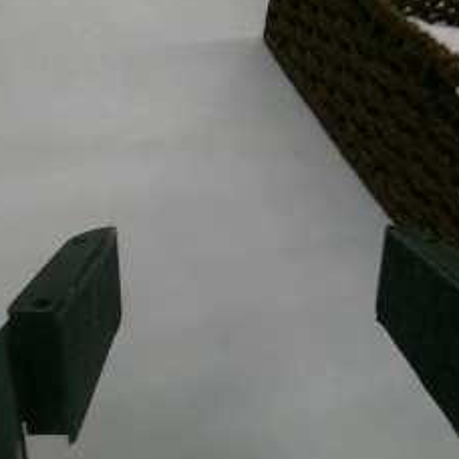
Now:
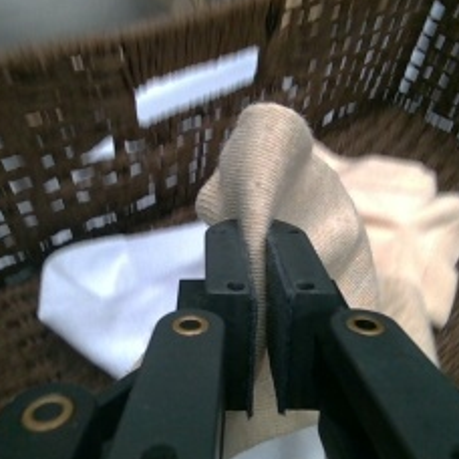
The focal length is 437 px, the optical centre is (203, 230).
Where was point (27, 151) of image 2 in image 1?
out of view
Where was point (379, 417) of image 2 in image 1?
on the gripper
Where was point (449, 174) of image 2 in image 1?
out of view
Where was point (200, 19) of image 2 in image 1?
out of view
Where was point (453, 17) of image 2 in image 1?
out of view
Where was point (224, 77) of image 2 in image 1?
out of view
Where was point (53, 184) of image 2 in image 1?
out of view
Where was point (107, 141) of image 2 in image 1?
out of view
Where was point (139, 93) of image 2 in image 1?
out of view
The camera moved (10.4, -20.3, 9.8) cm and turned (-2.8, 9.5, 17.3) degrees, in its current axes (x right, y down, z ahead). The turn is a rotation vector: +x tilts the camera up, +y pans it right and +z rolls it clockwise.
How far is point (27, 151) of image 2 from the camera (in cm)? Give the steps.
In image 1: out of view, so can't triangulate
Depth by eye ≈ 18.3 cm
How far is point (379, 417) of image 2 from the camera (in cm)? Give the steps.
In image 1: it moves with the camera, so can't triangulate
Depth by eye ≈ 5.4 cm
